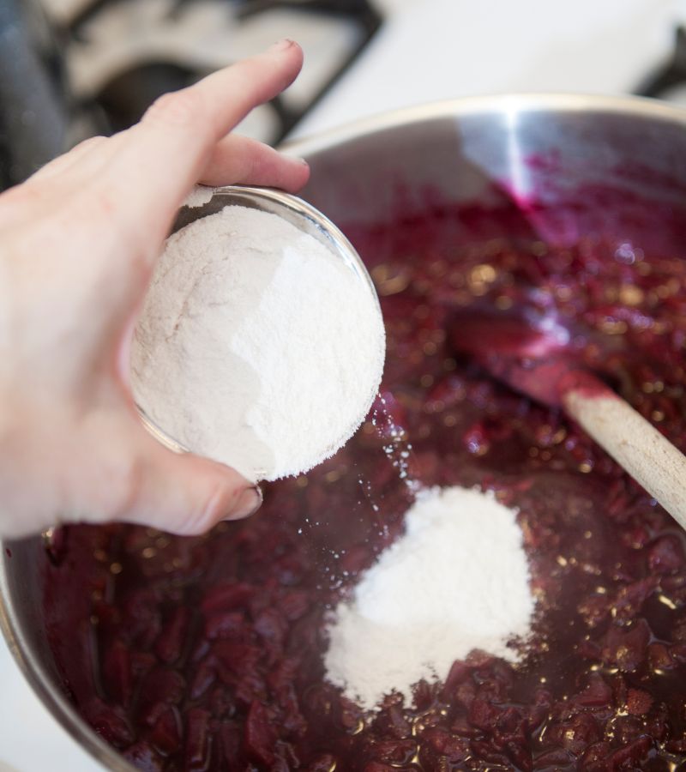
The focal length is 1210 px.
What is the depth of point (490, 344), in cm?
51.3
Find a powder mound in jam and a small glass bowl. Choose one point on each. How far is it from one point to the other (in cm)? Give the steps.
Powder mound in jam: pixel (434, 599), depth: about 42.2 cm
Small glass bowl: pixel (288, 214), depth: about 38.8 cm
Difference in the image plane: about 13.8 cm
Depth difference = 42.2 - 38.8 = 3.4 cm
Distance = sqrt(difference in the image plane^2 + depth difference^2) = sqrt(13.8^2 + 3.4^2) = 14.2 cm
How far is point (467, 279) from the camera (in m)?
0.559
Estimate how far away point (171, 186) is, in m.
0.309
